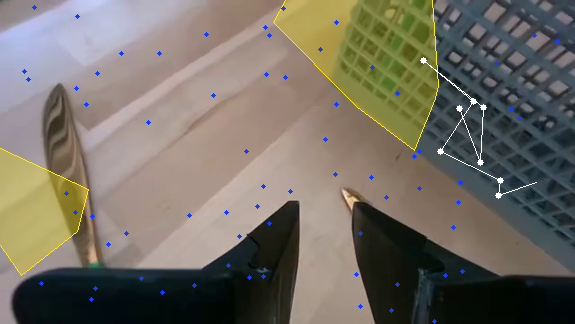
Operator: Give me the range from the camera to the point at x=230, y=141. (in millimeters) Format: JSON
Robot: {"estimate_mm": 208}
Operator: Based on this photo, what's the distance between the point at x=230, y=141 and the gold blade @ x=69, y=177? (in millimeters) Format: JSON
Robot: {"estimate_mm": 103}
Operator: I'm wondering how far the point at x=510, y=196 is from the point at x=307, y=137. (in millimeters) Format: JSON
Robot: {"estimate_mm": 146}
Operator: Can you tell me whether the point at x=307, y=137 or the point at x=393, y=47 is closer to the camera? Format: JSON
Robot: {"estimate": "point at x=393, y=47"}
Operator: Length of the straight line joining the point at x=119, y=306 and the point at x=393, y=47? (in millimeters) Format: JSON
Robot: {"estimate_mm": 190}
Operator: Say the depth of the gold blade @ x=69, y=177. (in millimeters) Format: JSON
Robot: {"estimate_mm": 182}
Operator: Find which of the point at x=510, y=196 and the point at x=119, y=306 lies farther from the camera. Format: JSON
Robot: {"estimate": "point at x=510, y=196"}
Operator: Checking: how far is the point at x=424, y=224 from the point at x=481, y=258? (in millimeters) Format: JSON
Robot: {"estimate_mm": 43}
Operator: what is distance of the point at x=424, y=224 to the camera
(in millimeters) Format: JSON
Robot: {"estimate_mm": 201}
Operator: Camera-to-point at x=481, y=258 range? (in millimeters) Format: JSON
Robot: {"estimate_mm": 197}
